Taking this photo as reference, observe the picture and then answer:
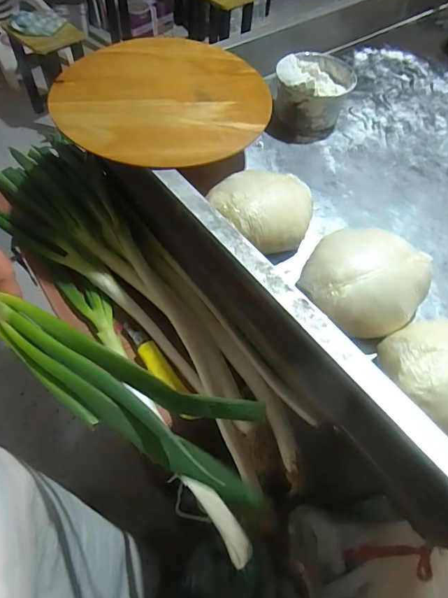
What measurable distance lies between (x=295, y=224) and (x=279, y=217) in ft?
0.102

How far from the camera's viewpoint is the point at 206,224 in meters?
0.516

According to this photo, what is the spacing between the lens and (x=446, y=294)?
23.82 inches

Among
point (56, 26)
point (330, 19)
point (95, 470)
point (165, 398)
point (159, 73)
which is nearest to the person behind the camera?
point (165, 398)

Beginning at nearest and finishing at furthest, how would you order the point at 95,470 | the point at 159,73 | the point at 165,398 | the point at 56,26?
the point at 165,398, the point at 159,73, the point at 95,470, the point at 56,26

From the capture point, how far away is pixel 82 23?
224.6cm

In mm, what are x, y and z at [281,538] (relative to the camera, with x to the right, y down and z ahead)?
(121, 503, 911)

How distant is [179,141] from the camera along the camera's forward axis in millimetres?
582

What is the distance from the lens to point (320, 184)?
0.707 meters

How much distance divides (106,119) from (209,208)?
23.7 cm

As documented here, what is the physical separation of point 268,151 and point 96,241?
0.369m

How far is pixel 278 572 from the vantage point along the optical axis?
878mm

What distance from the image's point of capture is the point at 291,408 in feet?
1.908

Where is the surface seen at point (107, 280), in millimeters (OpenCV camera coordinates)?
(-192, -35, 652)

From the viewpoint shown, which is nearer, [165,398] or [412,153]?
[165,398]

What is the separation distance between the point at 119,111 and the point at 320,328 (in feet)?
1.517

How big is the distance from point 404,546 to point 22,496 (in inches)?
18.29

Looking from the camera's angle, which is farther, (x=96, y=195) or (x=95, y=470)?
(x=95, y=470)

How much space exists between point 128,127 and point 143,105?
2.75 inches

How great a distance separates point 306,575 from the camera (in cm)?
83.7

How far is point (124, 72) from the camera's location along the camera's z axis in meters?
0.679

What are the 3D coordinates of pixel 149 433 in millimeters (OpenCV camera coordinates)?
(-65, 112, 352)

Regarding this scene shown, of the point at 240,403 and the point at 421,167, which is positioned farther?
the point at 421,167
